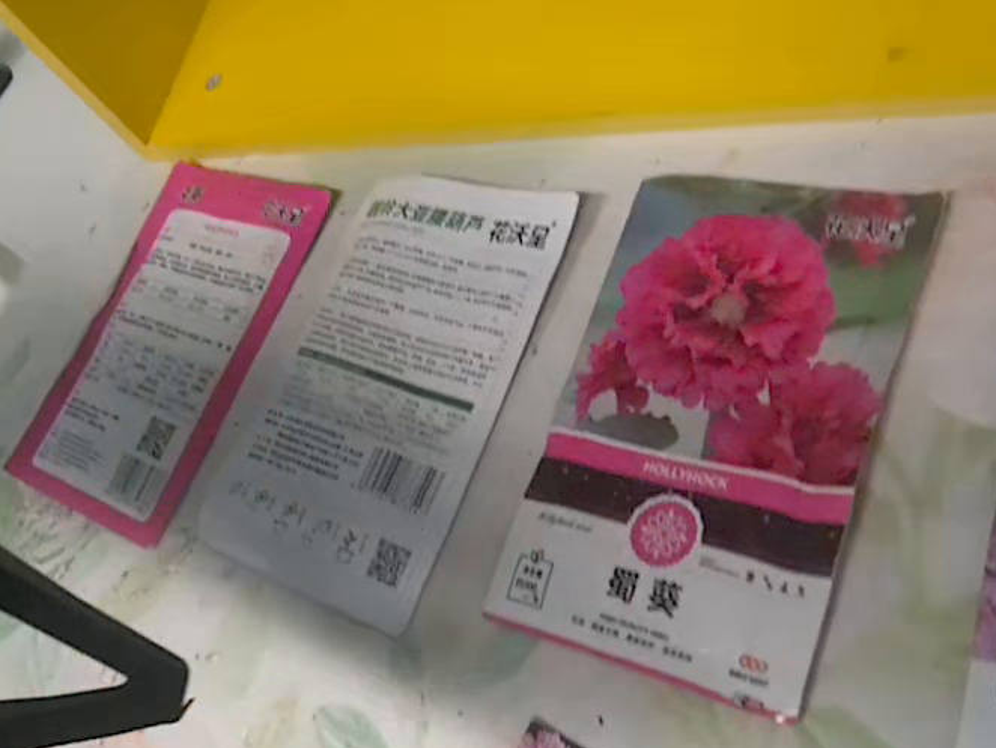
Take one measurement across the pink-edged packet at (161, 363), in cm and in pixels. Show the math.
True size: about 17.3 cm
Opposite edges: (79, 510), (266, 179)
Size in the image = sqrt((266 - 79)^2 + (510 - 179)^2) = 380 px
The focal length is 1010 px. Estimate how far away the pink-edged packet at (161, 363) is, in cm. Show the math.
Depth = focal length * true size / size in the image = 1010 * 17.3 / 380 = 46.0 cm
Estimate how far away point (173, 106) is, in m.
0.543
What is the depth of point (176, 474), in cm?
44.8
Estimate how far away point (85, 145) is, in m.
0.584
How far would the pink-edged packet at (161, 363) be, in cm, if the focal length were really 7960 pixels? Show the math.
Depth = focal length * true size / size in the image = 7960 * 17.3 / 380 = 362.4 cm
